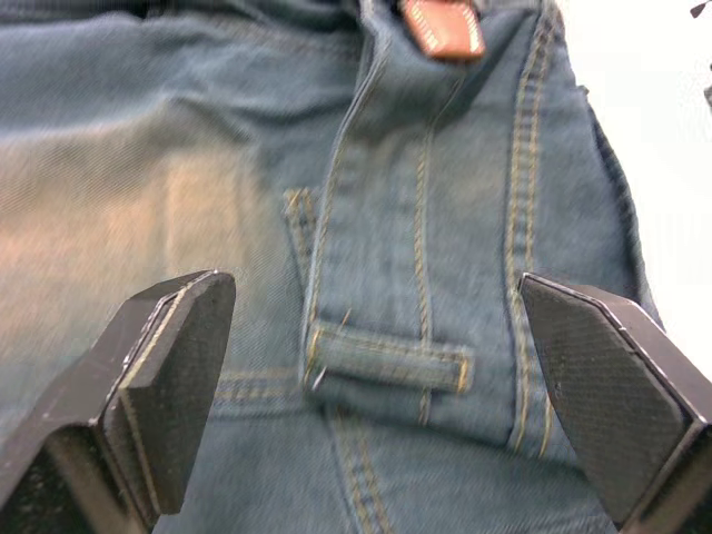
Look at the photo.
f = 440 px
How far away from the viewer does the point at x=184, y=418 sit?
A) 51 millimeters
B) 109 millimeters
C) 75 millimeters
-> C
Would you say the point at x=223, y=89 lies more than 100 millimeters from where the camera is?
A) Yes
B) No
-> A
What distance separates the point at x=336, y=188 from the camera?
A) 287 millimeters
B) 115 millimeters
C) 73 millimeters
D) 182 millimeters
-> D
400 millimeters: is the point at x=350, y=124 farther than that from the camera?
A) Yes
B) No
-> B
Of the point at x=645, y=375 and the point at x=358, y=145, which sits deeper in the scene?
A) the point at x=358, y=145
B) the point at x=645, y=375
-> A
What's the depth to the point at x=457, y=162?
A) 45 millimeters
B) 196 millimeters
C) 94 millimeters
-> B
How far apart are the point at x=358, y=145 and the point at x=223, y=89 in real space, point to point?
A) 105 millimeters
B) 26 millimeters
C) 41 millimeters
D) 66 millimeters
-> D
